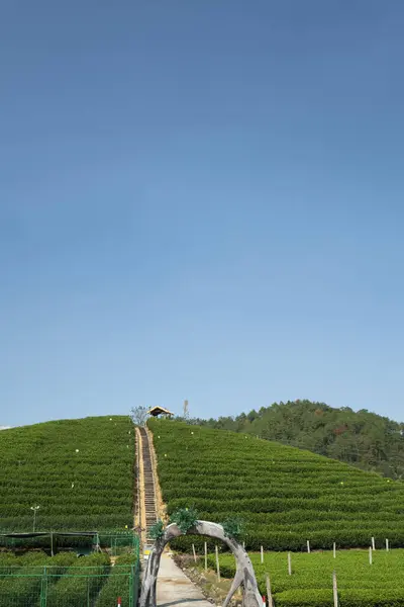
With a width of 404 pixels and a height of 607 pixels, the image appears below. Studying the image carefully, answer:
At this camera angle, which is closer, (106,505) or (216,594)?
(216,594)

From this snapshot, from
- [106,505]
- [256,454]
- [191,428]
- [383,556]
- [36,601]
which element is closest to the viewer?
[36,601]

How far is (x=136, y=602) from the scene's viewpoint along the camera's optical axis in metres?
18.8

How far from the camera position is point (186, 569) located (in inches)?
1092

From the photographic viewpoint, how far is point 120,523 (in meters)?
35.0

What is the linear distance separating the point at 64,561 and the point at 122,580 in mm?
5399

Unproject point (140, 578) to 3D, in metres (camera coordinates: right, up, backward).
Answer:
(-2.56, -11.47, -23.66)

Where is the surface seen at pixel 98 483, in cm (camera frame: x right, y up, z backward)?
(-786, -1360, -4291)

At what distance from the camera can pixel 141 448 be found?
186 ft

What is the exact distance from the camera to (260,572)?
75.6ft

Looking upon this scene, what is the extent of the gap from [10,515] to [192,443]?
24217mm

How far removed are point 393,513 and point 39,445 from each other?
32209mm

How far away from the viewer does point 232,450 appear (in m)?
57.1

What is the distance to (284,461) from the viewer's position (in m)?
53.3

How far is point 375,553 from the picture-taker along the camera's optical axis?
31734 millimetres

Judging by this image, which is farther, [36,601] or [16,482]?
[16,482]

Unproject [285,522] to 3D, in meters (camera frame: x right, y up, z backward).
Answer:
(5.52, -14.49, -37.47)

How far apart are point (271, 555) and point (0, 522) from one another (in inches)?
650

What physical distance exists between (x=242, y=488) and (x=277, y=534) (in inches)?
384

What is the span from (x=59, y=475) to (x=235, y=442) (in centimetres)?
2280

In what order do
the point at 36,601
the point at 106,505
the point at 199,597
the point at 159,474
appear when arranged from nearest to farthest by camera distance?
the point at 36,601
the point at 199,597
the point at 106,505
the point at 159,474

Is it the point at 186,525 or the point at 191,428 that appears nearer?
the point at 186,525

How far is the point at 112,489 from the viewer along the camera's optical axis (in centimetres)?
4194
